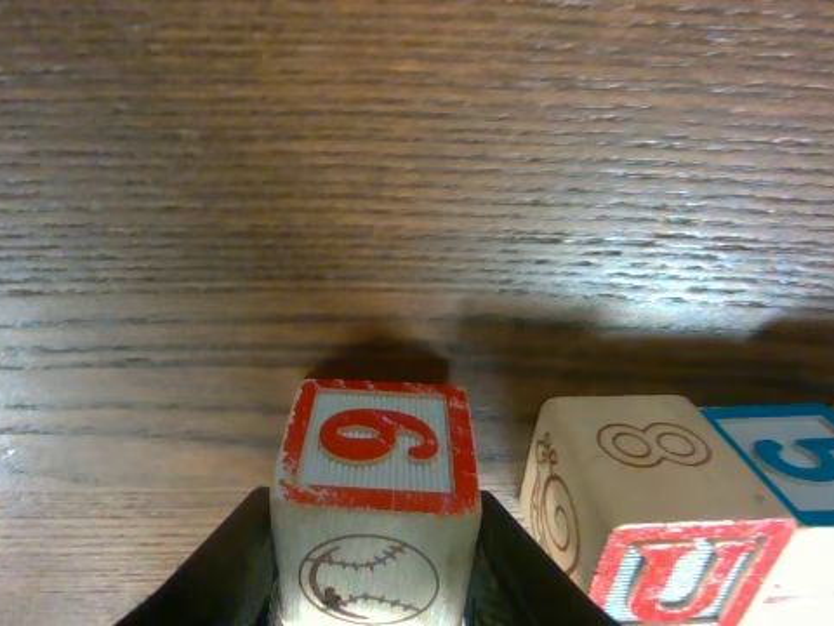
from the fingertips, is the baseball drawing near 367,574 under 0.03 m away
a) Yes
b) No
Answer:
a
